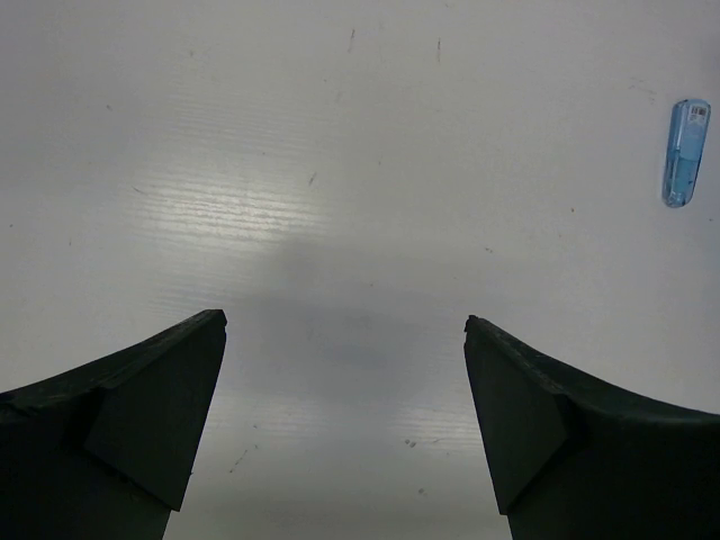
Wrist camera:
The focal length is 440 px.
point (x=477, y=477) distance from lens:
0.349 m.
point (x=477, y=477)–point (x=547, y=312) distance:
0.143 m.
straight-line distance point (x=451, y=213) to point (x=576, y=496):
0.273 m.
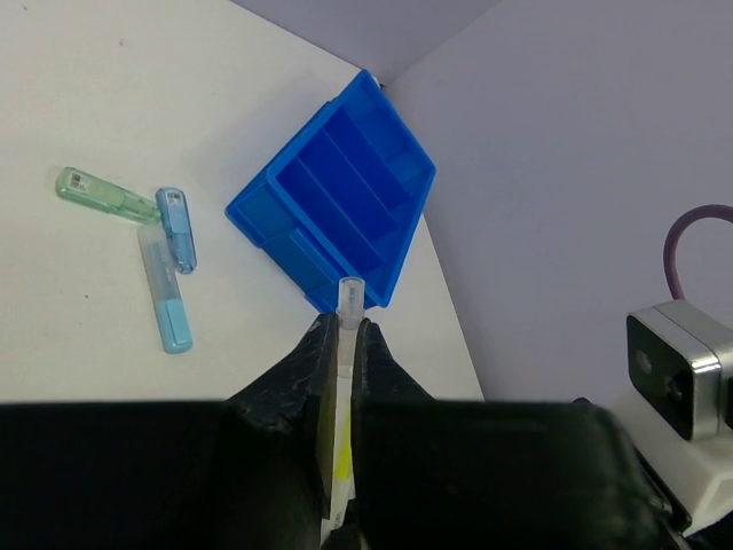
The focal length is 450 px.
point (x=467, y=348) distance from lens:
0.830 m.
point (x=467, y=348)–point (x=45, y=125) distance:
0.696 m.
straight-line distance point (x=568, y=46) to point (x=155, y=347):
0.753 m.
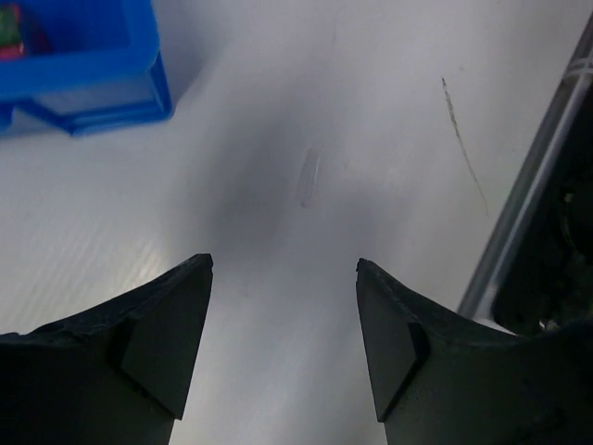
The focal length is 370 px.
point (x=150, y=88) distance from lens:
0.159 m.
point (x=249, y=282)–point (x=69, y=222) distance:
0.103 m.
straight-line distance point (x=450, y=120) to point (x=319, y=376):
0.192 m.
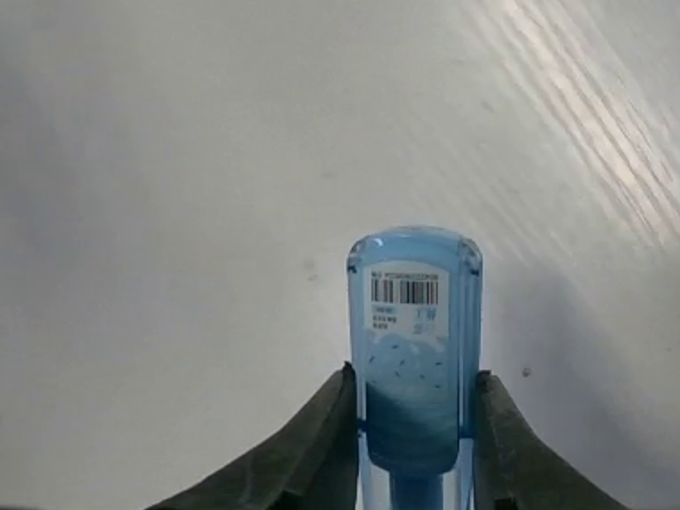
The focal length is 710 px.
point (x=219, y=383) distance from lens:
0.254 m.
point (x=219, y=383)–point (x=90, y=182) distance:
0.093 m.
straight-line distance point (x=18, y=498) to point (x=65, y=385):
0.055 m.
